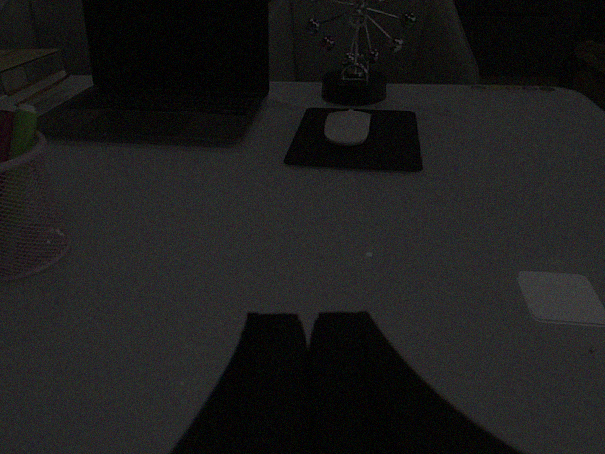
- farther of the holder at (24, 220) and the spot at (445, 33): the spot at (445, 33)
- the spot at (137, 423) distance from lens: 285 millimetres
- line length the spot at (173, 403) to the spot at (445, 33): 838 millimetres
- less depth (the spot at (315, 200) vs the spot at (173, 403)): the spot at (173, 403)
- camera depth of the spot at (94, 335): 343 millimetres
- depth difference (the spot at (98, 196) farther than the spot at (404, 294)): 136 millimetres
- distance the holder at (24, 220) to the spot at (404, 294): 304 millimetres
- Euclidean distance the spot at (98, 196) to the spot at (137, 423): 297 millimetres
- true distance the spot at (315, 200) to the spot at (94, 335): 248 millimetres
